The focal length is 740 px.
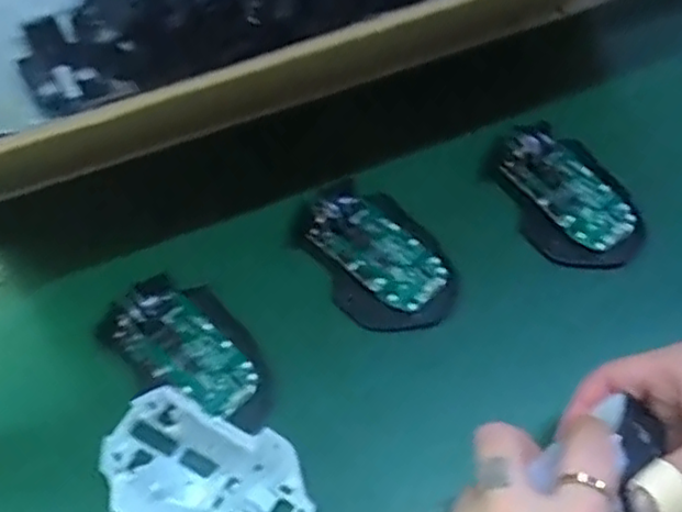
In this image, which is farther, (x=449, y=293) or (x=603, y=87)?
(x=603, y=87)

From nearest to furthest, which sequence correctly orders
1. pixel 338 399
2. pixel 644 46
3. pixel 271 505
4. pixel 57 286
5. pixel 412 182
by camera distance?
pixel 271 505 < pixel 338 399 < pixel 412 182 < pixel 57 286 < pixel 644 46

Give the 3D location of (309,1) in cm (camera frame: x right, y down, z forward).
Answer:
(-2.2, -17.5, 50.8)

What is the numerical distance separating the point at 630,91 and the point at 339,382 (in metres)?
0.31

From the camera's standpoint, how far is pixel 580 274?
18.28 inches

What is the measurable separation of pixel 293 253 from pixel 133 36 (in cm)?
19.9

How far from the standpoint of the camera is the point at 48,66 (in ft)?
1.75

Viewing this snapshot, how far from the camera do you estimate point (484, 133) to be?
50.7 cm

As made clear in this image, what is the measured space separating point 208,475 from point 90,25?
0.32 m

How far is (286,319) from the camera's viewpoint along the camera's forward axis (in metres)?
0.47

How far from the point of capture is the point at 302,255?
0.48m

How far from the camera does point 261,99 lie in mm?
473

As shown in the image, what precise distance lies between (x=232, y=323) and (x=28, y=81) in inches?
9.43

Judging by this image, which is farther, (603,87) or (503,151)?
(603,87)

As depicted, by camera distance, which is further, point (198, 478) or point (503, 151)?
point (503, 151)

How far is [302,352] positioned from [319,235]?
7.5 cm

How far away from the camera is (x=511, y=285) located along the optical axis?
0.47m

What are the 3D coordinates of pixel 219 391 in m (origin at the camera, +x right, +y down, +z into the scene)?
(-0.071, 0.079, 0.432)

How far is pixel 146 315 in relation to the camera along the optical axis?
43.7 centimetres

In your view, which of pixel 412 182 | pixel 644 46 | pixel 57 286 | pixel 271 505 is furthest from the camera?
pixel 644 46

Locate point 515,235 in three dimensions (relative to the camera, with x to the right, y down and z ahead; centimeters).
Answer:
(11.4, -1.3, 47.5)

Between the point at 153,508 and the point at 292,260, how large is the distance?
17.0cm

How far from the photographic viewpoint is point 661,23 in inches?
21.42
